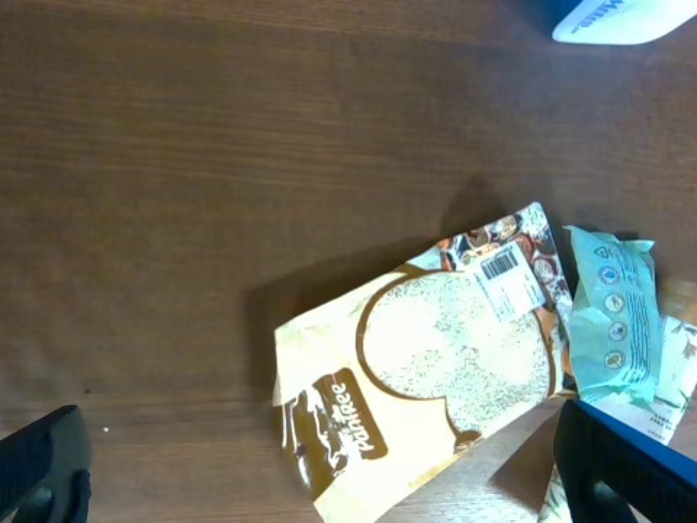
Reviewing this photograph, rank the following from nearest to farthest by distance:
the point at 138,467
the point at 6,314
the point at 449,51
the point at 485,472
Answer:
the point at 6,314, the point at 138,467, the point at 449,51, the point at 485,472

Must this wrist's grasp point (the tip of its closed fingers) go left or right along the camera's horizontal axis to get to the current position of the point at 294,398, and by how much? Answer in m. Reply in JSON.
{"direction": "left", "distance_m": 0.029}

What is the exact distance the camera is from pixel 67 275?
0.295 m

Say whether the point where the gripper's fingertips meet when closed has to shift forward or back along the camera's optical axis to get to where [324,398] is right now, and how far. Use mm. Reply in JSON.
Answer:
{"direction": "forward", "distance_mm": 213}

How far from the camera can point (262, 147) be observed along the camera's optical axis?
12.45 inches

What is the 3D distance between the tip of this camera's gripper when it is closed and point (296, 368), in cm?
21.0

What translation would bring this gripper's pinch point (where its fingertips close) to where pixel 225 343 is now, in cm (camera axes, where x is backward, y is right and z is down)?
(-22.2, -7.8, 2.2)

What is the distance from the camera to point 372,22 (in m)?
0.327

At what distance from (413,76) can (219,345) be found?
23.0cm

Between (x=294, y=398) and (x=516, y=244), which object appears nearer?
(x=294, y=398)

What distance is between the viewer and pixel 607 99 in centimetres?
36.6

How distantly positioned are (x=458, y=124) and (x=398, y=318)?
146 millimetres

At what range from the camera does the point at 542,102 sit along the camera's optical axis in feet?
1.165

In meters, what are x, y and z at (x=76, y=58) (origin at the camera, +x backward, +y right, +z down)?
(-0.290, -0.173, -0.129)

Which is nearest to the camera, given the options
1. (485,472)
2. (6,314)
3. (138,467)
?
(6,314)

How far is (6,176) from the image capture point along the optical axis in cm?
28.5

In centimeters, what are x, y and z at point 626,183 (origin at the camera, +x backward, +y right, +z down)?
(-37.2, 21.4, -6.0)

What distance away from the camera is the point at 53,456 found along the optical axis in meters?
0.080

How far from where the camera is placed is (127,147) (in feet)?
0.980

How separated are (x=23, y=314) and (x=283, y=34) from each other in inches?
9.88

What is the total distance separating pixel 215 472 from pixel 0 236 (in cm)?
21.0

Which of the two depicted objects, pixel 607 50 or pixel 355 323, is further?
pixel 607 50

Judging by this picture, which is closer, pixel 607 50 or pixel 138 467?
pixel 138 467

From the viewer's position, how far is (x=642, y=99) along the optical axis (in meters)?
0.371

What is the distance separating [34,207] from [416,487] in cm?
31.6

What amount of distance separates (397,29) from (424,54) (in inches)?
1.01

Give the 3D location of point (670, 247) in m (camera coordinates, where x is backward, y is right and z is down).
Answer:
(-0.382, 0.254, -0.011)
